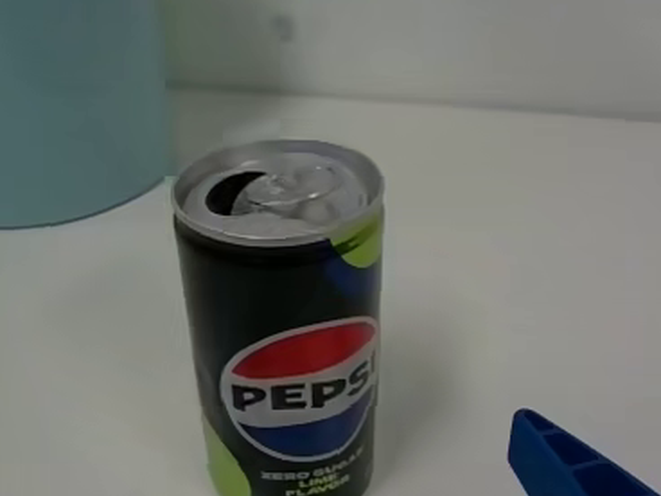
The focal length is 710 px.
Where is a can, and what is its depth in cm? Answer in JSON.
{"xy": [279, 272], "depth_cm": 15.8}
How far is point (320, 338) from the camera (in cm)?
17.0
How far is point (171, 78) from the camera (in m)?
0.534
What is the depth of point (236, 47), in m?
0.502
